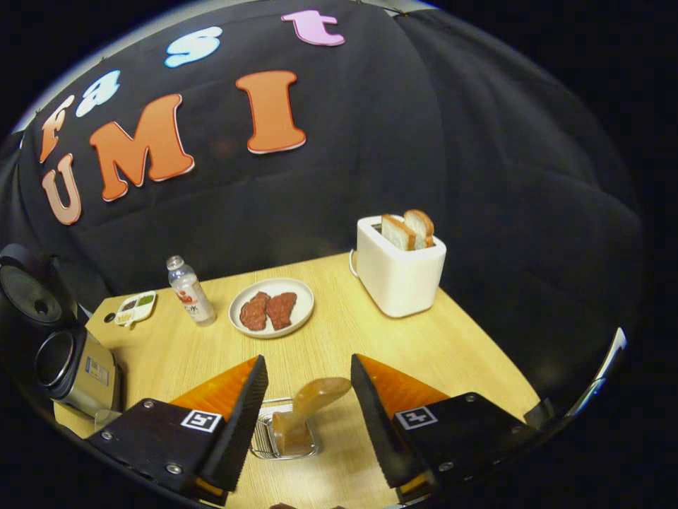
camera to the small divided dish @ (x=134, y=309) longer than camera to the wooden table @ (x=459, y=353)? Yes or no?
yes
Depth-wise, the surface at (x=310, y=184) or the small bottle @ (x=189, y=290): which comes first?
the small bottle @ (x=189, y=290)
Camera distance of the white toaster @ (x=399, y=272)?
37.5 cm
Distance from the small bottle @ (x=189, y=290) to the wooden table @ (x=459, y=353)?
55.6 cm
